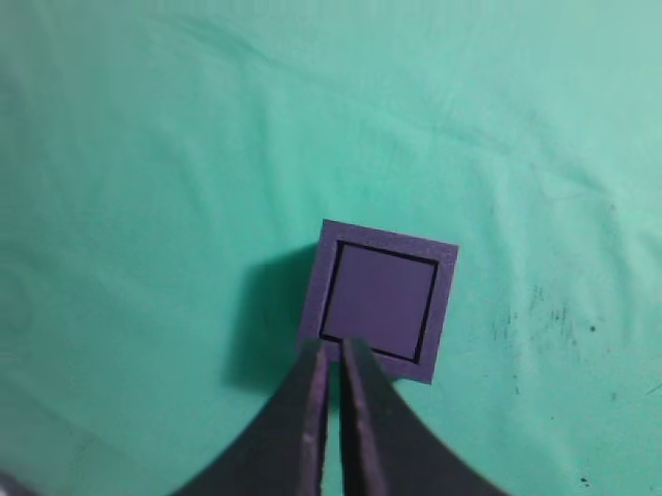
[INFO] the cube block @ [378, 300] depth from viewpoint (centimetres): 29.6
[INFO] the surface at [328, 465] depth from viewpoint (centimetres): 36.4
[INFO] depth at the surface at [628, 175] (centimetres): 35.1
